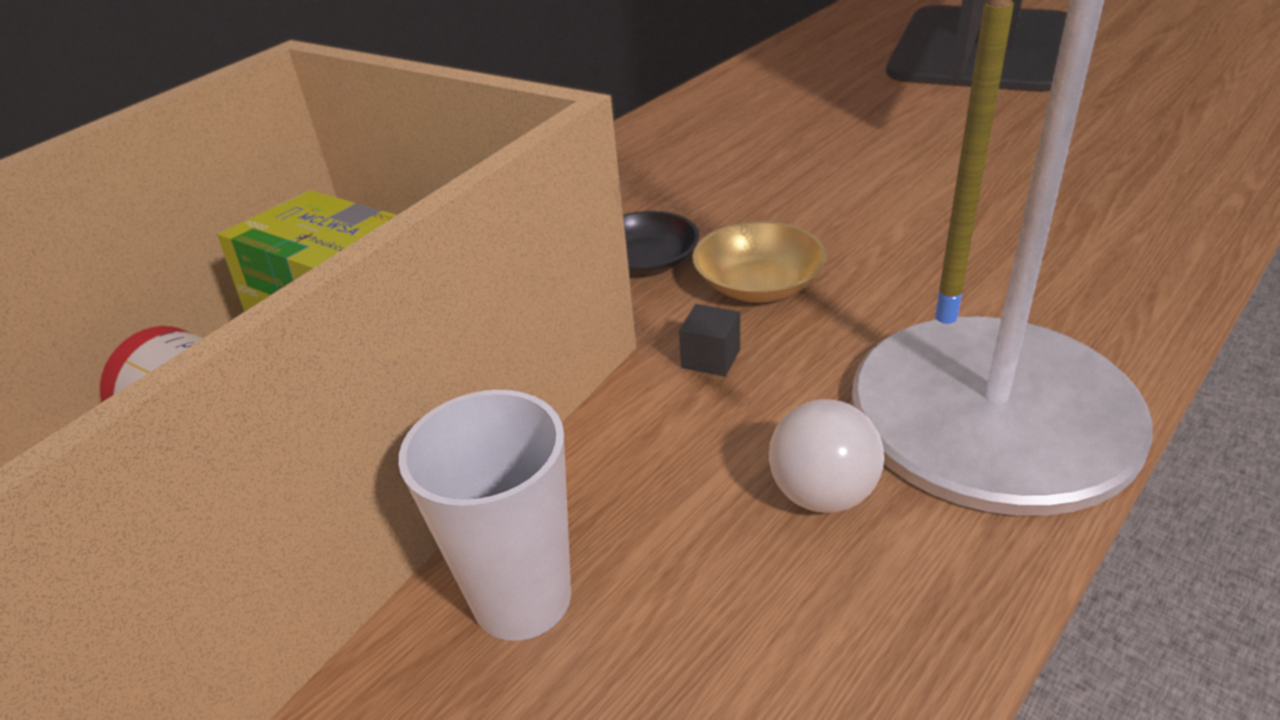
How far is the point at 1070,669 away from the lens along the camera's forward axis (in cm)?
127.7

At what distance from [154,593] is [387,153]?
1.128ft

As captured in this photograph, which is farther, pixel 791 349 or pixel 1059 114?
pixel 791 349

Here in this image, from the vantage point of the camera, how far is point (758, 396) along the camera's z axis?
52.7cm

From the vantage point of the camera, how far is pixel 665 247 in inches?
26.06

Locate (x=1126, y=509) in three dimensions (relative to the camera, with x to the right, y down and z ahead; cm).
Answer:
(24.7, 7.6, 44.6)

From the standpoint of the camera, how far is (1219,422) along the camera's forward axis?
164.0 cm

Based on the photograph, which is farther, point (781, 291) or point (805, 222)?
point (805, 222)

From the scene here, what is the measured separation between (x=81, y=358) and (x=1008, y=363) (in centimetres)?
52.8

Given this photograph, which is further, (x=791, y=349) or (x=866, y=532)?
(x=791, y=349)

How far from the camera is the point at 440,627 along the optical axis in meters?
0.42

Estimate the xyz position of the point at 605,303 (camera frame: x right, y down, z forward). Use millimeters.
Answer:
(-21, -34, 526)

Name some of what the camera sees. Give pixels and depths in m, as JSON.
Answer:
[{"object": "monitor", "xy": [937, 43], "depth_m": 0.931}, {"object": "cup", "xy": [505, 529], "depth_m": 0.349}]

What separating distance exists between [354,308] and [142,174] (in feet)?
0.83

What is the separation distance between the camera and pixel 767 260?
636mm

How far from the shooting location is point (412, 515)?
429 mm

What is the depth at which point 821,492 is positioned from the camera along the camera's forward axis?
42.2 centimetres

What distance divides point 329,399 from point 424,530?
0.349 ft
